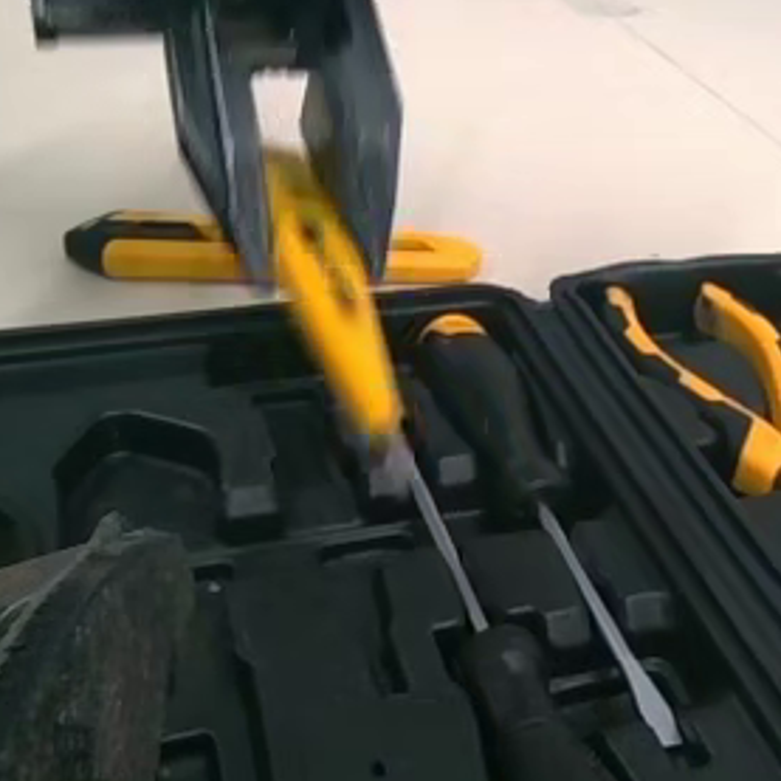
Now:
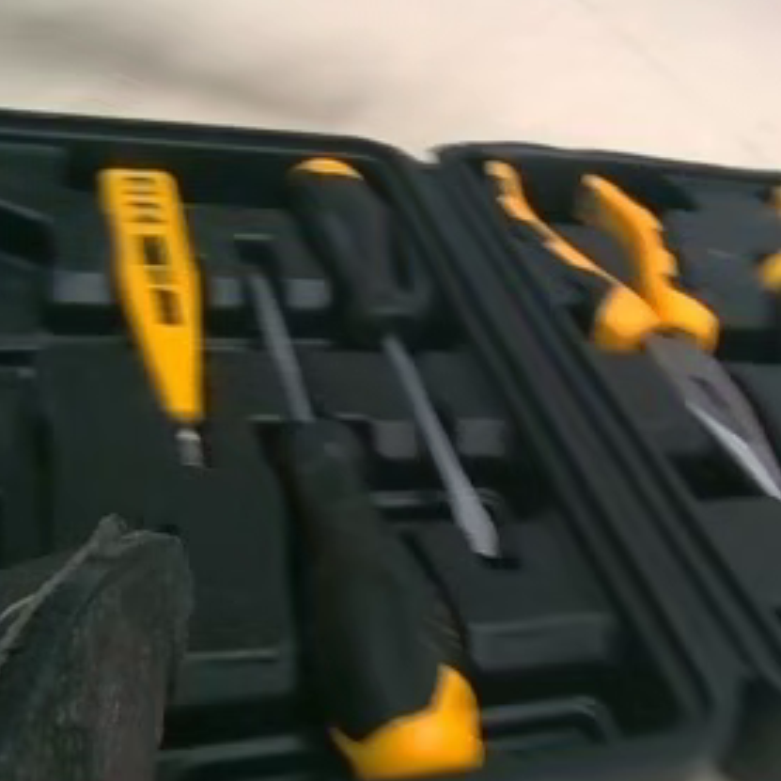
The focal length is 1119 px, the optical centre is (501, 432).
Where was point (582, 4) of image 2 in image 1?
[656, 54]
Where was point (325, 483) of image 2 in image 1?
[512, 700]
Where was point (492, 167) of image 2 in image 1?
[610, 296]
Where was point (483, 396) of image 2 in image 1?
[641, 565]
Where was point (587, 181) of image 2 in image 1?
[704, 293]
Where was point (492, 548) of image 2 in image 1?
[675, 736]
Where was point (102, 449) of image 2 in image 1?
[302, 687]
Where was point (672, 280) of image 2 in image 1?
out of view
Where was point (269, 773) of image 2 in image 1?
out of view
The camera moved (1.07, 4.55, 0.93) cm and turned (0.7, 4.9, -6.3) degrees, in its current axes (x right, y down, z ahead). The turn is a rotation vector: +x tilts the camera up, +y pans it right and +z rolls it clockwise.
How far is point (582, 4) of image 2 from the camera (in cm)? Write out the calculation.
Same point in image 1: (656, 54)
Lens distortion: small
Corrected for the turn = (656, 54) rotated by (-0.7, -4.9, 6.3) degrees = (598, 86)
Parallax in y = 86 - 4 = 82 px
Pixels from centre = 86 - 432 = -346 px
Depth = (focal length * move down - pixels from centre * move ahead) / parallax = (1119 * 4.55 - (-346) * 0.93) / 82 = (5091.45 - (-321.78)) / 82 = 5413.23 / 82 = 66.0 cm
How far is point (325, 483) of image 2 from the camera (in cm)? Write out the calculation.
Same point in image 1: (512, 700)
Lens distortion: small
Corrected for the turn = (512, 700) rotated by (-0.7, -4.9, 6.3) degrees = (386, 710)
Parallax in y = 710 - 483 = 227 px
Pixels from centre = 710 - 432 = 278 px
Depth = (focal length * move down - pixels from centre * move ahead) / parallax = (1119 * 4.55 - 278 * 0.93) / 227 = (5091.45 - 258.54) / 227 = 4832.91 / 227 = 21.3 cm
